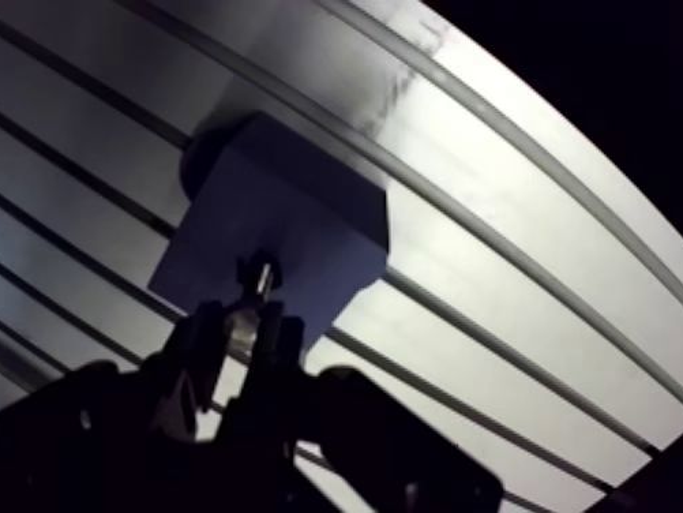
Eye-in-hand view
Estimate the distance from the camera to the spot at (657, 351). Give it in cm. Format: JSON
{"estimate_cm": 29.4}
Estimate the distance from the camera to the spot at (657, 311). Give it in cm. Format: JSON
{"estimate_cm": 28.2}
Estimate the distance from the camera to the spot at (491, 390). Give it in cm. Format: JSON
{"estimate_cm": 31.4}
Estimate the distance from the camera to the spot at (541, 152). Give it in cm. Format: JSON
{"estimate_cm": 25.2}
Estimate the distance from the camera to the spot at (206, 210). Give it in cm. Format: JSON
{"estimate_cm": 19.8}
